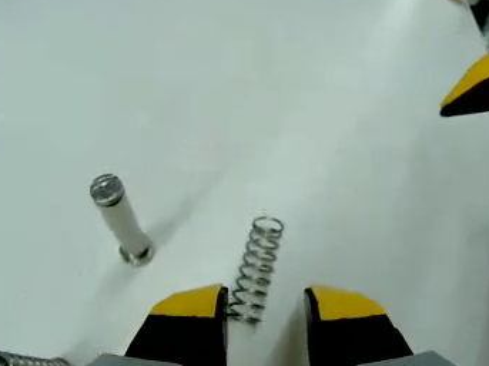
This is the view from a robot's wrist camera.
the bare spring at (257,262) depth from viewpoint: 13.5 cm
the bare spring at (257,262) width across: 1.6 cm
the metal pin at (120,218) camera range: 9.4 cm
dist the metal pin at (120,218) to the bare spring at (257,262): 6.9 cm
